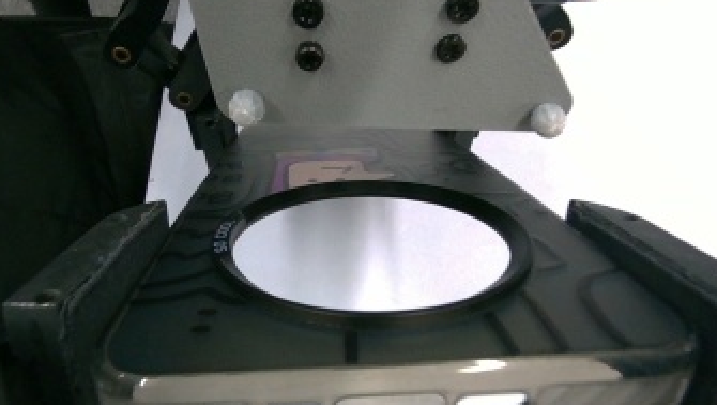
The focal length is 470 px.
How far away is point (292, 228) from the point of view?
22.4cm

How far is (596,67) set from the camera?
27.7cm

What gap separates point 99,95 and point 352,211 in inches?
9.26

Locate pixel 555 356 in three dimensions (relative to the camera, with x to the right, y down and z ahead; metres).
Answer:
(0.024, 0.019, 0.059)

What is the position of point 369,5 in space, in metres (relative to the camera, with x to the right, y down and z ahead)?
(0.002, -0.034, 0.080)

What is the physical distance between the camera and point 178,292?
6.9cm

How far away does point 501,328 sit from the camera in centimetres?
6.3

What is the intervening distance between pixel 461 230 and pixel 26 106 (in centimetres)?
25.5

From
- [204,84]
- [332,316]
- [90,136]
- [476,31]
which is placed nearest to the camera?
[332,316]

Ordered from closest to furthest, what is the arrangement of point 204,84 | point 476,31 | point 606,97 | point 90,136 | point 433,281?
point 476,31 → point 204,84 → point 433,281 → point 606,97 → point 90,136

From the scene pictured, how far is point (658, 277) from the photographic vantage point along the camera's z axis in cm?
7.1

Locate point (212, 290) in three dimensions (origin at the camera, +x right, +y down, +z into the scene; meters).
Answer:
(-0.022, 0.013, 0.070)

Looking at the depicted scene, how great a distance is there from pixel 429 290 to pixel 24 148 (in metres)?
0.23

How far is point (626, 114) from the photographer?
27.2 cm

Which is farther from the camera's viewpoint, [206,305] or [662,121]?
[662,121]

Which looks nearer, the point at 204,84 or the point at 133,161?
the point at 204,84

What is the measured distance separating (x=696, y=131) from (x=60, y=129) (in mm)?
375

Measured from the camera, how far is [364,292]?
0.22m

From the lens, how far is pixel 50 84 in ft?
0.95

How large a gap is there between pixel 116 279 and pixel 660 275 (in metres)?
0.08

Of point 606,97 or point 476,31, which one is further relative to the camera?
point 606,97

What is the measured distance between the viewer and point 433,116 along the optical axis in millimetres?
97

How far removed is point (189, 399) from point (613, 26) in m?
0.32
